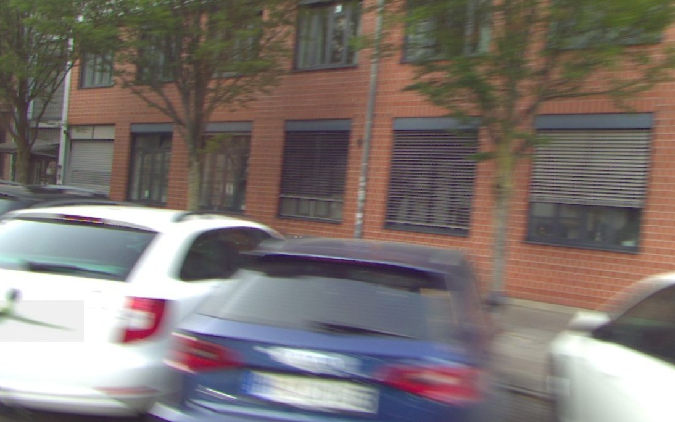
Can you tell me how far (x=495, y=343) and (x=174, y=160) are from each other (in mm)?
17723

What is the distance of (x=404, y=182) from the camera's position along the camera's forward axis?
15823mm

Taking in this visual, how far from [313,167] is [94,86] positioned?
446 inches

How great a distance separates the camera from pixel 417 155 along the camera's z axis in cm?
1412

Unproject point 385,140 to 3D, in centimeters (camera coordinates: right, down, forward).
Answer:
(118, -161, 1461)

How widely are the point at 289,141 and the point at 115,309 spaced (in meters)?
13.3

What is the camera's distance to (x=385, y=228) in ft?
47.3

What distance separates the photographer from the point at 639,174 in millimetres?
10654

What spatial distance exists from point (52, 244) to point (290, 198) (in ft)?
41.9

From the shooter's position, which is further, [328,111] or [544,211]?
[328,111]

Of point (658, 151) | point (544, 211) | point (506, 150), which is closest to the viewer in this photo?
point (506, 150)

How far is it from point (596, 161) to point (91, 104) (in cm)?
1840

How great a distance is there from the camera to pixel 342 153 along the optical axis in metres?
15.6

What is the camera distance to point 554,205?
11718mm

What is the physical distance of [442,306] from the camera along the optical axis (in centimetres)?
282

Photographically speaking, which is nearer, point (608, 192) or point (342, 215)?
point (608, 192)

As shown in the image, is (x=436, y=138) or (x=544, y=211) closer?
(x=544, y=211)

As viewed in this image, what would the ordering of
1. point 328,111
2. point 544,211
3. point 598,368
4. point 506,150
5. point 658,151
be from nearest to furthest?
point 598,368 → point 506,150 → point 658,151 → point 544,211 → point 328,111

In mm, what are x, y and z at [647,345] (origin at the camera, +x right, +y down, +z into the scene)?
(1626, 675, 2962)

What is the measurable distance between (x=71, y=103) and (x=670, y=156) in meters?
21.1

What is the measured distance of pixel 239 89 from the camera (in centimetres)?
1273

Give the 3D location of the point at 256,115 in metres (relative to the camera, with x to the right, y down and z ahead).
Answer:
(-2.17, -2.51, 17.69)

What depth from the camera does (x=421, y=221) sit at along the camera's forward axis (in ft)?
45.2
